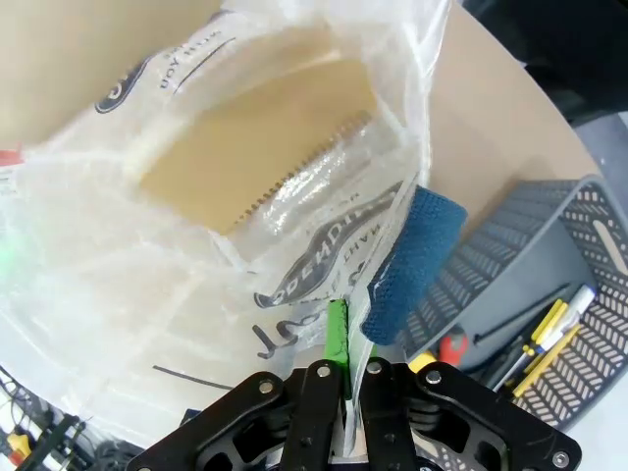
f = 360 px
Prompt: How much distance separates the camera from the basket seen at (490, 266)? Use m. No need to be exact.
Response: About 0.28m.

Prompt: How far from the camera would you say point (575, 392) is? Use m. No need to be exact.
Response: Point (575, 392) sits about 0.32m away.

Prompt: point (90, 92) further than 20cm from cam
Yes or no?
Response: Yes.

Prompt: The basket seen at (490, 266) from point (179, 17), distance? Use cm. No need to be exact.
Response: 42cm

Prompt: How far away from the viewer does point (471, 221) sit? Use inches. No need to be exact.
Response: Roughly 14in.

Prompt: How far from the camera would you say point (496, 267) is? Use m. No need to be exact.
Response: I'd say 0.27m.

